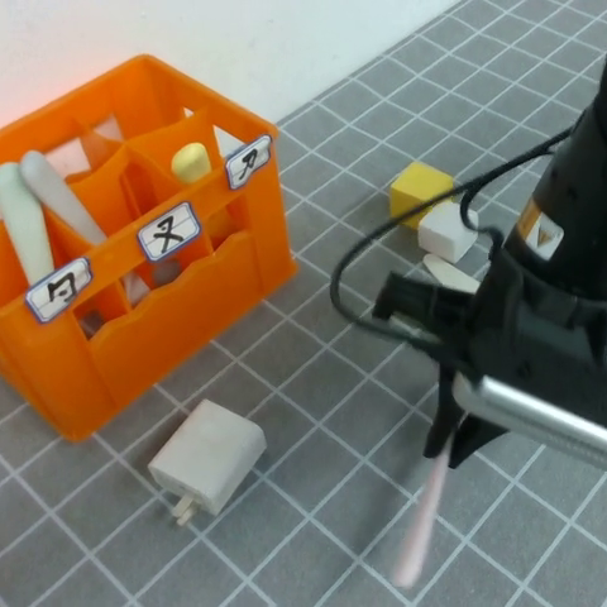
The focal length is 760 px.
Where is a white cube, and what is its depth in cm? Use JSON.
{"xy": [444, 237], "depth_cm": 57.5}
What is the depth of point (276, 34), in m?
0.65
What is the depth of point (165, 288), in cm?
47.7
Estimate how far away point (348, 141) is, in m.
0.70
